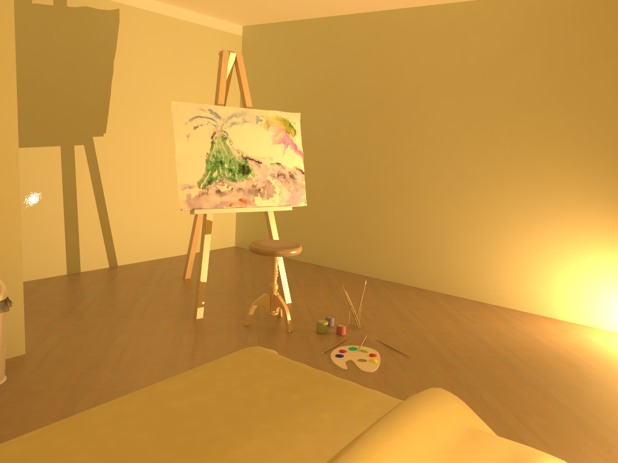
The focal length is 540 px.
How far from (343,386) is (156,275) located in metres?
3.21

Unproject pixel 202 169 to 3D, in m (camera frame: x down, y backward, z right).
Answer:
(-0.42, -3.61, -0.72)

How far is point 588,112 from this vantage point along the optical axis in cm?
382

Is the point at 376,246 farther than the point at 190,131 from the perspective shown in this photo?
Yes

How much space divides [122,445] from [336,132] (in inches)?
161

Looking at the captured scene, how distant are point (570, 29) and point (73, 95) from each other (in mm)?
3836

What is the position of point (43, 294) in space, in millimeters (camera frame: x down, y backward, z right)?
(467, -3961, -1963)

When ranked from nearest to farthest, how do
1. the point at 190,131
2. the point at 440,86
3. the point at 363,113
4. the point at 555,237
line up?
1. the point at 190,131
2. the point at 555,237
3. the point at 440,86
4. the point at 363,113

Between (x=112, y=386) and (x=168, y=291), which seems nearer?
(x=112, y=386)

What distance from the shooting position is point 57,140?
4301 mm

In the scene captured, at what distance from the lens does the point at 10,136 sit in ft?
8.83

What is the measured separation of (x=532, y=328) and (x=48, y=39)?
4.23m

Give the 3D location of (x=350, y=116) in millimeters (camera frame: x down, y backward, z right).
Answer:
(-1083, -5015, 387)

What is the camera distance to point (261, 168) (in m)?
3.90

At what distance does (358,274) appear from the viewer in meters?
5.14

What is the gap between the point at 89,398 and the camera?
2.47 m

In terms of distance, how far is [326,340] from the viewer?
11.0 ft

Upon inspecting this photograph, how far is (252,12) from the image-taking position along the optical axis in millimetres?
5085

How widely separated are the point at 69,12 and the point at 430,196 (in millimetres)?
3285

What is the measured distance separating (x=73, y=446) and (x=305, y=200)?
2.93m

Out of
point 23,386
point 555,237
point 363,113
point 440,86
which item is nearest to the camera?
point 23,386

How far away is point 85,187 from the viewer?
14.9ft

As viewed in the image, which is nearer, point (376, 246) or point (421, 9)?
point (421, 9)
